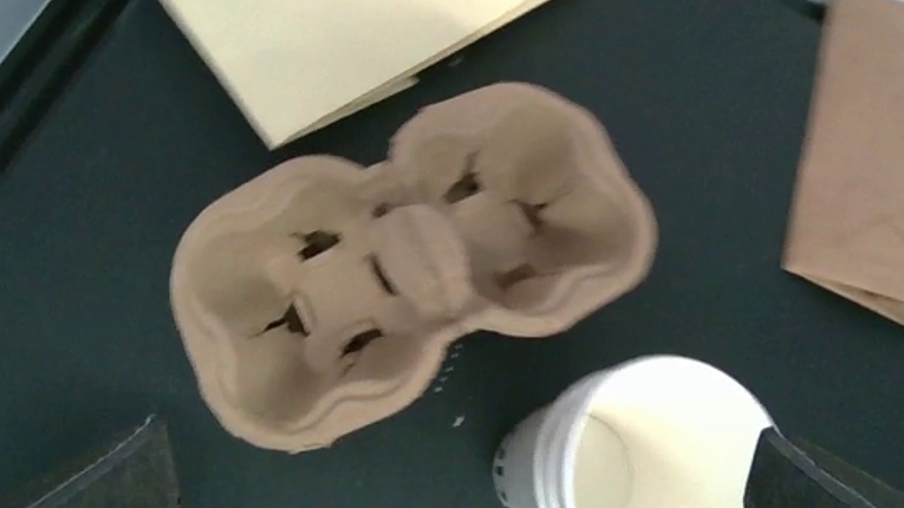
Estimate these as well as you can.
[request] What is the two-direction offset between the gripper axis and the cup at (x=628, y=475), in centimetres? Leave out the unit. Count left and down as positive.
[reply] (-8.2, 18.1)
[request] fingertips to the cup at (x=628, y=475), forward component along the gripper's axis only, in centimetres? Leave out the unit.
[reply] 17.9
